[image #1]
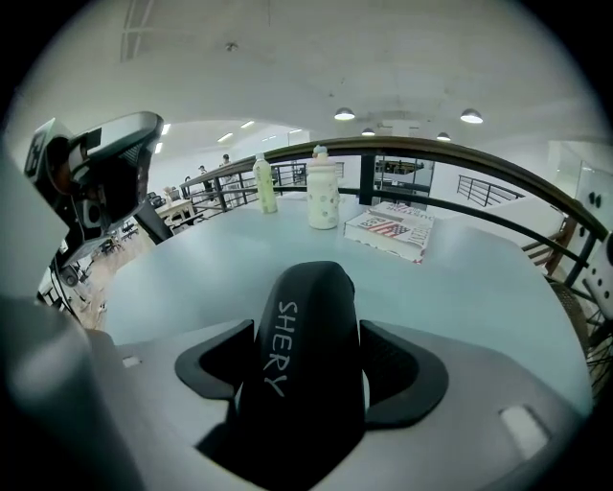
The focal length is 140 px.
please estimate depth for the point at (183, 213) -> 2291 millimetres
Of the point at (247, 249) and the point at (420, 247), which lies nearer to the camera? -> the point at (420, 247)
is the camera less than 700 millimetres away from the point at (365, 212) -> yep
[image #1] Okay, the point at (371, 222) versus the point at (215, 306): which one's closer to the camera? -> the point at (215, 306)
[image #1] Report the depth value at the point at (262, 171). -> 456 millimetres
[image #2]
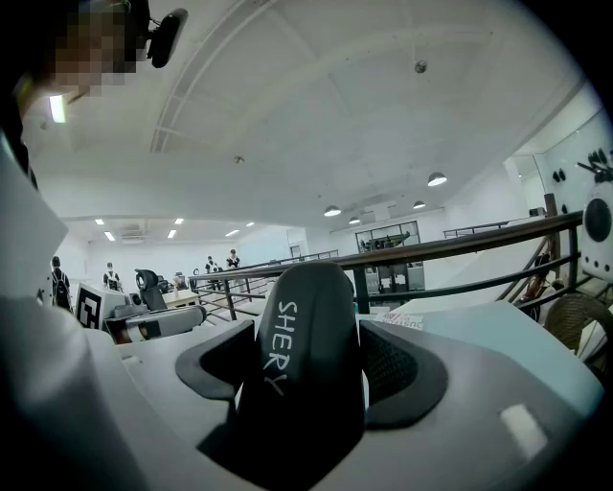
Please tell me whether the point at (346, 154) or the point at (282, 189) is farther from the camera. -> the point at (282, 189)
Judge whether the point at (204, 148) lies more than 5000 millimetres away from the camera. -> nope
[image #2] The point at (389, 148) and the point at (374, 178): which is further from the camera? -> the point at (374, 178)
